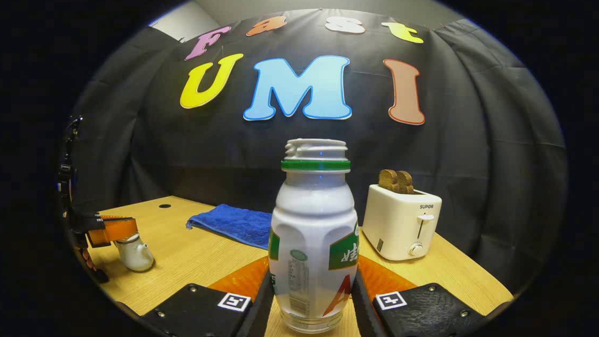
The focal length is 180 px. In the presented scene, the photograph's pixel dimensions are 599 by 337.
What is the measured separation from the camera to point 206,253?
0.922 feet

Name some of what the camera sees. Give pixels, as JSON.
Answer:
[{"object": "water bottle", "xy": [314, 236]}, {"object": "teapot", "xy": [135, 255]}]

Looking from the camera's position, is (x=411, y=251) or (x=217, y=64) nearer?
(x=411, y=251)

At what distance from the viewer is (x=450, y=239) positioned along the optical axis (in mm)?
400

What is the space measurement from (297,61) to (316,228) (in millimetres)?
648

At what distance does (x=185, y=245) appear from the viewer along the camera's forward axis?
29.4cm

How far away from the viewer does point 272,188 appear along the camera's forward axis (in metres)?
0.536

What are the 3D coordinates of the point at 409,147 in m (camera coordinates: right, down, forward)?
(0.355, -0.087, 0.474)

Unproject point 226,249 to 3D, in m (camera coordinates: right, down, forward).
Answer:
(-0.167, 0.199, 0.314)

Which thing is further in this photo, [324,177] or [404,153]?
[404,153]

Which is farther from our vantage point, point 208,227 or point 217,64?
point 217,64

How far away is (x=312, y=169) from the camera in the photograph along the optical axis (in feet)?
0.271

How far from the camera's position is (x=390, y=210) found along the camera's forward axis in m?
0.288

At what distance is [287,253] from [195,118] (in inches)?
27.88

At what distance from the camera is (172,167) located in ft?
2.008

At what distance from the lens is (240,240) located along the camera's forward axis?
1.172ft

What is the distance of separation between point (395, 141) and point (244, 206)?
0.562 meters

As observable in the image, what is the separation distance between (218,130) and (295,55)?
42.5 centimetres
